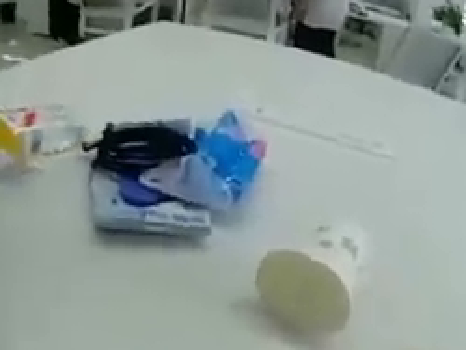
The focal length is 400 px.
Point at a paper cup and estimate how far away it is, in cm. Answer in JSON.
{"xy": [304, 283], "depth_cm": 26.6}
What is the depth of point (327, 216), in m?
0.41
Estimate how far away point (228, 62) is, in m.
0.86
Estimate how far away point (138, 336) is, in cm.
26.5
